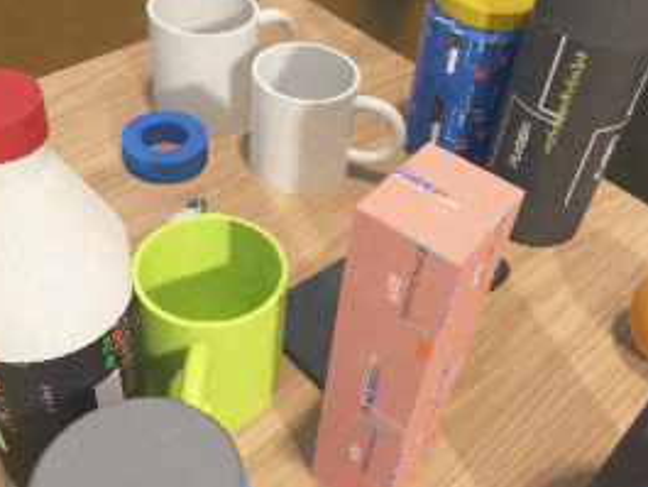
1. Would you say the surface at (375, 108) is behind the box at (407, 319), depth-wise, from the camera's view? Yes or no?
yes
2. Compute the depth of the surface at (160, 282) in camera coordinates. Give it in millimetres. Reply in plain English.
388 mm from the camera.
3. Tell me how far into the scene the surface at (541, 174) sits, measured from the camera. Give it in millimetres. Reply in plain English.
I'd say 463 mm.
4. Now find how far the surface at (541, 174) is from the box at (407, 319). Give it in millimetres. Reply in plain English.
237 mm
5. I need the actual distance from the surface at (11, 375) to the surface at (375, 108), not the on-screen one. Give it in millimetres. Reply in plain English.
~295 mm
6. Estimate the real-world distance between the surface at (160, 282) and the surface at (282, 162). Give it in millimetres. Reply in plain English.
It's about 147 mm.
7. Length of the straight line joining the surface at (309, 483) and the surface at (243, 365)? Give it in millimetres. Reply in plain English.
About 70 mm.
